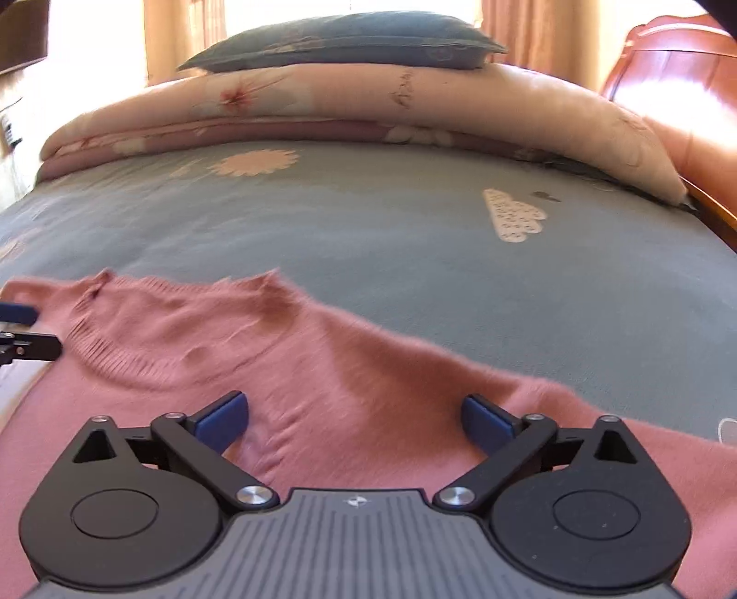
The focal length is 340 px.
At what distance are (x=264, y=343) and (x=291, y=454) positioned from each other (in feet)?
0.214

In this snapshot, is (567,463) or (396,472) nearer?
(567,463)

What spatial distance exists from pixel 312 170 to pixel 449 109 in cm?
26.7

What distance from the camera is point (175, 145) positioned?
637 millimetres

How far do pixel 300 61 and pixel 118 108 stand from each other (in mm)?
535

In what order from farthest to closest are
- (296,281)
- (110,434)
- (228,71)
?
(228,71) > (296,281) > (110,434)

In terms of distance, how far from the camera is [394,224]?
0.296m

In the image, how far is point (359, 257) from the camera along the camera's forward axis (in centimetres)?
25.2

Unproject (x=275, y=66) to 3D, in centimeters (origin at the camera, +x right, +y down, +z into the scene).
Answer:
(-17.3, -52.1, 55.5)

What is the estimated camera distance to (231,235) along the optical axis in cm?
29.0

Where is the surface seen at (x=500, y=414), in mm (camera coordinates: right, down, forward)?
(47, 32, 103)

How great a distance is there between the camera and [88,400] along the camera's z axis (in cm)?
14.5

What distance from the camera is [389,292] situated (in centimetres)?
21.9

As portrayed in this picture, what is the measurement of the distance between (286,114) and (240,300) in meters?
0.518

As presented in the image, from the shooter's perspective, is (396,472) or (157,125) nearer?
(396,472)

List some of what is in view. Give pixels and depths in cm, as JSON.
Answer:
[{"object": "blue-grey bedspread", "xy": [415, 240], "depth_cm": 27.4}, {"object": "folded quilt", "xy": [415, 102], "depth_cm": 48.8}]

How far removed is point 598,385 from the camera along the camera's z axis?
15.5 cm

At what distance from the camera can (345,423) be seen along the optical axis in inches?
5.52
